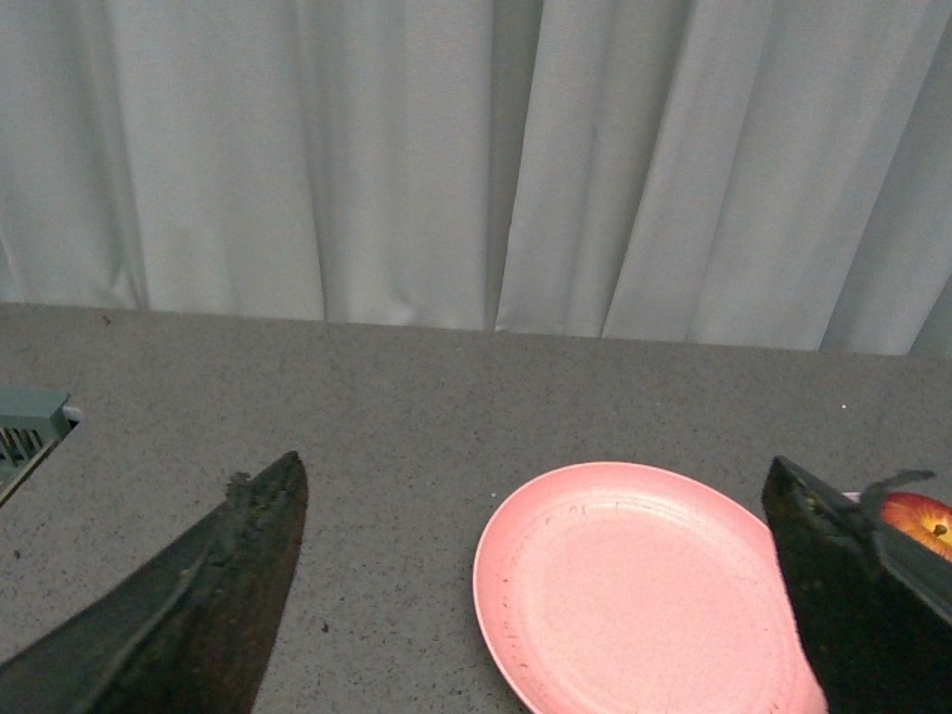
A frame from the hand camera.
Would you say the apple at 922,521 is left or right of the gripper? Right, judging by the image.
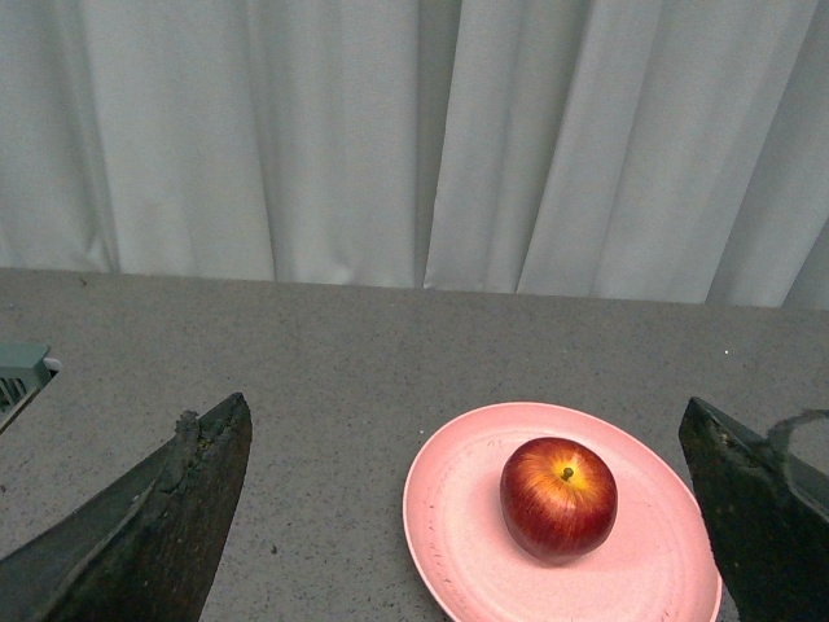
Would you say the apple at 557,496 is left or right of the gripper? Right, judging by the image.
